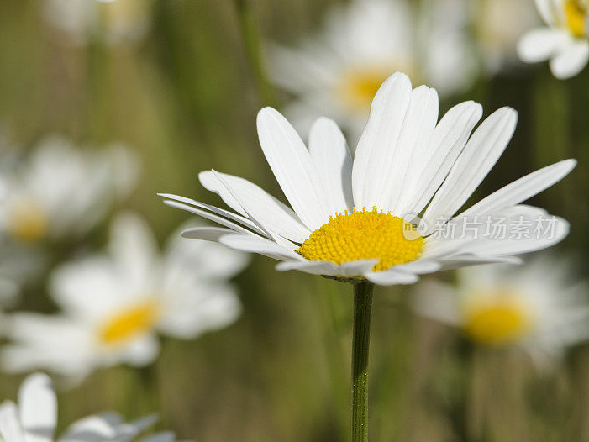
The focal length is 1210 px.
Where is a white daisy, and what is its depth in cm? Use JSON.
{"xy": [382, 194], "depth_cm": 14.9}
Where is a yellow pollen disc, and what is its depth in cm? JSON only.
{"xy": [364, 239], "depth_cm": 13.8}
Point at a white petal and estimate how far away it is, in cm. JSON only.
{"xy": [379, 139], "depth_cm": 14.8}
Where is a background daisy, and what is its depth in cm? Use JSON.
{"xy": [125, 304], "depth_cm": 23.7}
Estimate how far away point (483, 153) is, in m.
0.137
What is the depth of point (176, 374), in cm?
28.6
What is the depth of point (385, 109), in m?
0.146
